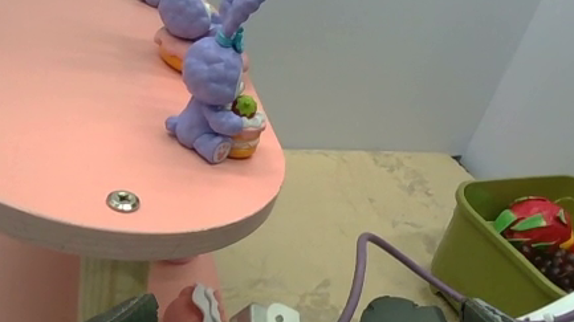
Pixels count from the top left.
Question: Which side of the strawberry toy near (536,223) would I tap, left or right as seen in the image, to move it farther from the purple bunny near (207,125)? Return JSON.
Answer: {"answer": "left"}

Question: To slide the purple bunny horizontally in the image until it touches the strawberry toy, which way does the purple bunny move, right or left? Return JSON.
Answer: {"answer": "right"}

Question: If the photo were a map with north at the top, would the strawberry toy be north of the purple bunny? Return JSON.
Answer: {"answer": "no"}

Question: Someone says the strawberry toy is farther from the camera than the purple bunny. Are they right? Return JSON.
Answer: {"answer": "yes"}

